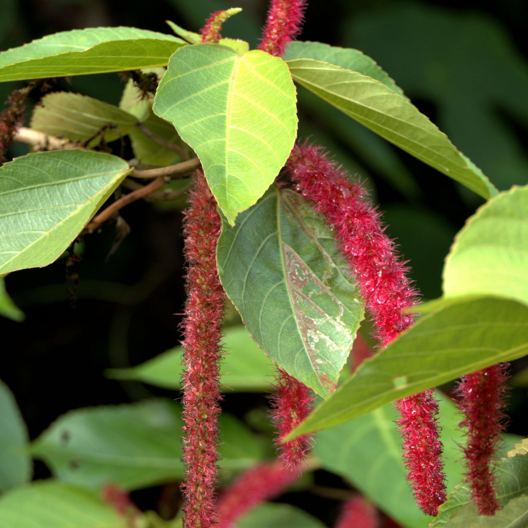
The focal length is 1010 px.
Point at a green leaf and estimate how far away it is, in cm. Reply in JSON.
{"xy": [59, 59], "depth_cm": 55.0}
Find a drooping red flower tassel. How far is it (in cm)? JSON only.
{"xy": [377, 300], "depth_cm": 53.4}
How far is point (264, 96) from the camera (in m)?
0.548
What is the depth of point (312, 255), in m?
0.597
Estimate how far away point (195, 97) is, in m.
0.550
